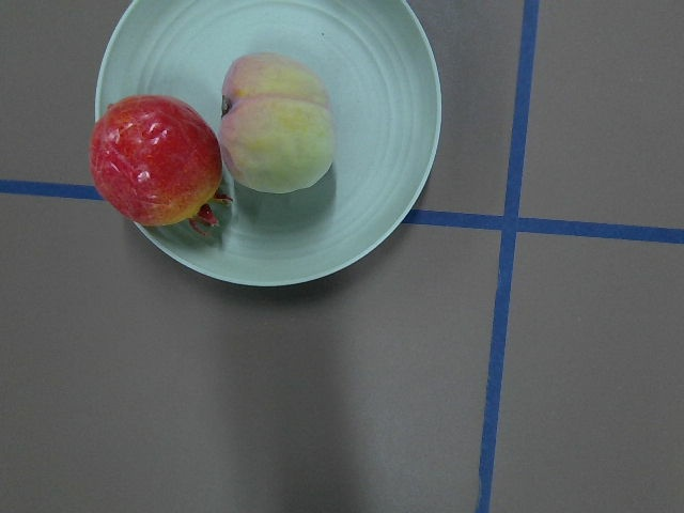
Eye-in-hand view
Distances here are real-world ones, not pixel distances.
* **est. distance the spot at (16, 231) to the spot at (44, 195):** 4 cm
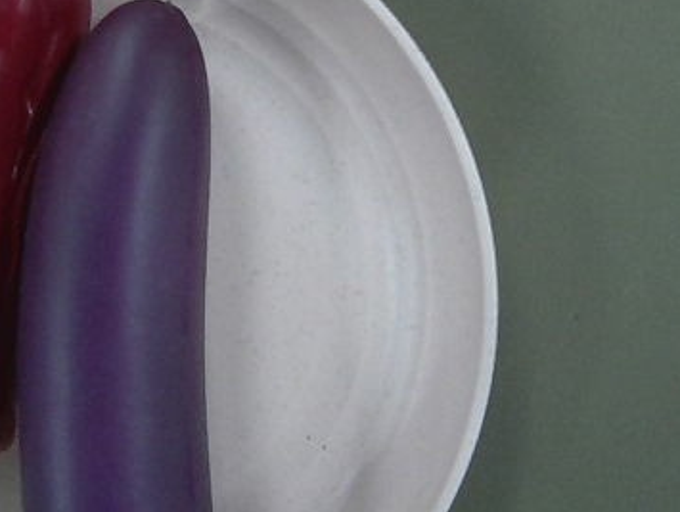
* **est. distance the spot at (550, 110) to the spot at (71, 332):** 13 cm
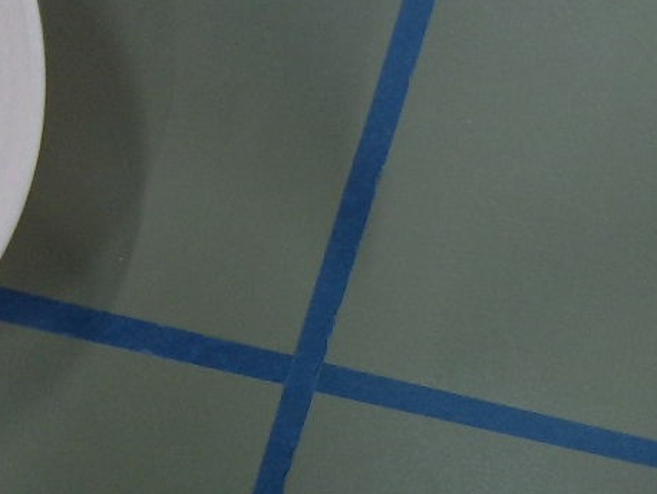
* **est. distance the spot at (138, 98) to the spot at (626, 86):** 16 cm
